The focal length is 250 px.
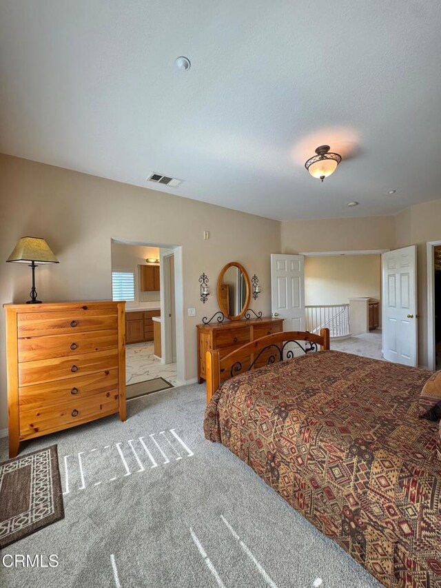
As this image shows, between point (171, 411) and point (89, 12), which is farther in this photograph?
point (171, 411)

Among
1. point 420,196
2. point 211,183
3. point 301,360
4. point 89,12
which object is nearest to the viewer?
point 89,12

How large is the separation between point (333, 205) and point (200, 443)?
413 centimetres

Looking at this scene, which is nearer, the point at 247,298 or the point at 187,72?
the point at 187,72

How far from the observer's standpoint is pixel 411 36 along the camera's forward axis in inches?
55.1

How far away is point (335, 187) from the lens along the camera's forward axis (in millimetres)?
3521

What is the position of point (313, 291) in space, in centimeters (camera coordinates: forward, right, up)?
(953, 360, 11)

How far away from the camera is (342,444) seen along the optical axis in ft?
4.34

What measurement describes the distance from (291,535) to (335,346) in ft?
18.3

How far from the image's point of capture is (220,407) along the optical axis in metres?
2.15

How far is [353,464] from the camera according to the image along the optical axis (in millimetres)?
1237

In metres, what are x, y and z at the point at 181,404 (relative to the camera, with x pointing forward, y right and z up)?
(3.21, -0.50, -1.43)

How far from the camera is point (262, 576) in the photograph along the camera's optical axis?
1260 mm

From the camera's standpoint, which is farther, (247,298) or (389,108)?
(247,298)

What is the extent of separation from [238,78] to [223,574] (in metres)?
2.92

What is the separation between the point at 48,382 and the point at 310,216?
4.91 m

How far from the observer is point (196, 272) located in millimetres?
3984

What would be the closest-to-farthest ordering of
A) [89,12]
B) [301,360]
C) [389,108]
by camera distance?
[89,12]
[389,108]
[301,360]

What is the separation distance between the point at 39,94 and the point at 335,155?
8.42ft

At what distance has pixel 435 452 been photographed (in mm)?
1204

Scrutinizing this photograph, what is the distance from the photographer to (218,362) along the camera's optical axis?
2281 mm

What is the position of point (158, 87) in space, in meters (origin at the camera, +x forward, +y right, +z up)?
(1.74, -0.44, 1.45)

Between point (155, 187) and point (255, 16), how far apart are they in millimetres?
2437
